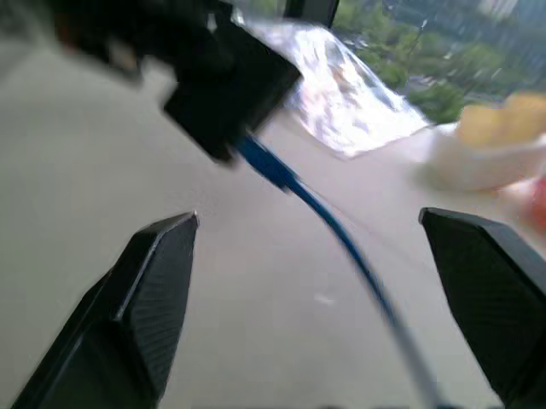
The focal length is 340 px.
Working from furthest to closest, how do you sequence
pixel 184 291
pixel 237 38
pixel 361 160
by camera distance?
pixel 361 160 → pixel 237 38 → pixel 184 291

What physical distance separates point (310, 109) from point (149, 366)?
1.539 ft

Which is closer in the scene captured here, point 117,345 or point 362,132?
point 117,345

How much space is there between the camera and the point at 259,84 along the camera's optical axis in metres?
0.15

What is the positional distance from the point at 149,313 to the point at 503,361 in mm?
72

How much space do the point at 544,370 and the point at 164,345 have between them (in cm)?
7.2

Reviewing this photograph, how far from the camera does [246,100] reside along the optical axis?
0.480ft

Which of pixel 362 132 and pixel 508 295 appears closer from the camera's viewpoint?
pixel 508 295

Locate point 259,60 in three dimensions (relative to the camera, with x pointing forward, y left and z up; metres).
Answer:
(0.147, 0.004, 0.063)

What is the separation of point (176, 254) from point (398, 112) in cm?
54.0

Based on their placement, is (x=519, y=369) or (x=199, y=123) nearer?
(x=519, y=369)

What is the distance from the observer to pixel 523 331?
62mm

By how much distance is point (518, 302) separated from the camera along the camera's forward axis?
63 millimetres

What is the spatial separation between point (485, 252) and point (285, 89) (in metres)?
0.11

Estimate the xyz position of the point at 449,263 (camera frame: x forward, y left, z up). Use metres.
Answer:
(0.087, -0.047, -0.016)

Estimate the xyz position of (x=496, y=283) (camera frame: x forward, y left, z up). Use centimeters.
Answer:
(6.9, -4.7, -1.6)

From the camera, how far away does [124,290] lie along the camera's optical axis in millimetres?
61

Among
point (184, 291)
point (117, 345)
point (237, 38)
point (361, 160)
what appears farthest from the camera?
point (361, 160)

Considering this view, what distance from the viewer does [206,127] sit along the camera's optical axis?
0.15 m

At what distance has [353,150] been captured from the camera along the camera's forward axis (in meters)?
0.45

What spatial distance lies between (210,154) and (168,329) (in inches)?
3.52

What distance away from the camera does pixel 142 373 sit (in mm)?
64

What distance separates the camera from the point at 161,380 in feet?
0.23
